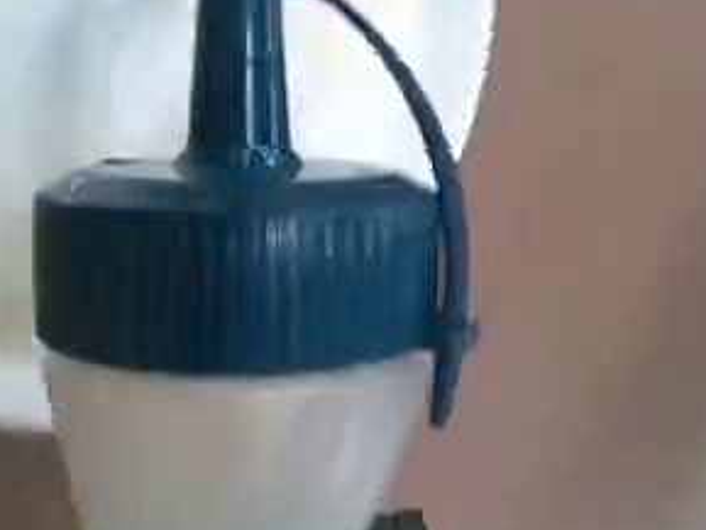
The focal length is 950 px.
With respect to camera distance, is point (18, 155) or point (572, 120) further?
point (572, 120)

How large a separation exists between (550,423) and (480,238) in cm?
8.1

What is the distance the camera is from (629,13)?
300mm

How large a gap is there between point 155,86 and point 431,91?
0.228ft

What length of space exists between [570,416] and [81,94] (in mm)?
209

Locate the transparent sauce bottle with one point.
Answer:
(218,482)

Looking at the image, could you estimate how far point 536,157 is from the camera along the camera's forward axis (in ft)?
0.964

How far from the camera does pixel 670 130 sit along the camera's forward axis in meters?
0.326

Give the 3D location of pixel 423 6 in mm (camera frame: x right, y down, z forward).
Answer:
(17, -64, 235)

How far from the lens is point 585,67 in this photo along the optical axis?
0.295 metres

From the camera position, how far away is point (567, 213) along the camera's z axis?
30.8 centimetres

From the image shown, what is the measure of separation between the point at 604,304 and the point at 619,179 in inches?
1.73

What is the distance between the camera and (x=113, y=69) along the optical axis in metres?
0.209

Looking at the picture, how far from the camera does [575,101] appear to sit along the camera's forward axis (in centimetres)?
29.7

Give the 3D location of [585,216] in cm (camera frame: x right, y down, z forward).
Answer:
(7.6, -1.6, 31.3)

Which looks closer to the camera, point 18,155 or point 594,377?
point 18,155

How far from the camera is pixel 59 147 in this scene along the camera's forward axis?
0.680ft
